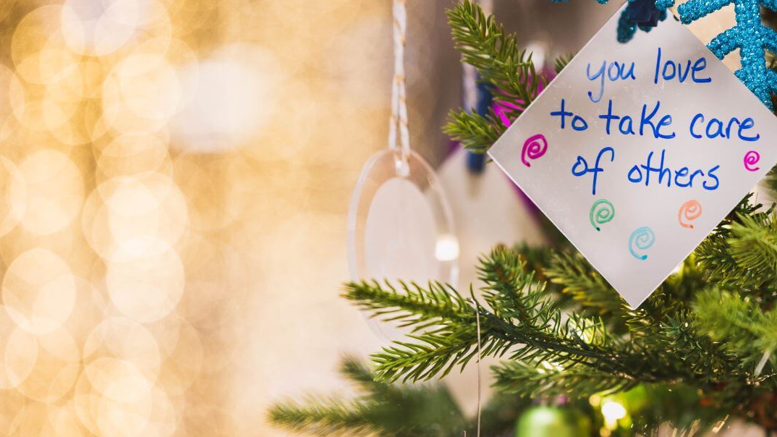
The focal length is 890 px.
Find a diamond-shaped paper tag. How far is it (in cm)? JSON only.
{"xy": [642, 152], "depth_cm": 26.9}
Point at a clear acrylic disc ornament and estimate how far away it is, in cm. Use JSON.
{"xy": [401, 228], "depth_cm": 39.2}
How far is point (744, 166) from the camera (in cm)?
26.3
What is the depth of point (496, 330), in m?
0.264
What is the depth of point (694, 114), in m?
0.267
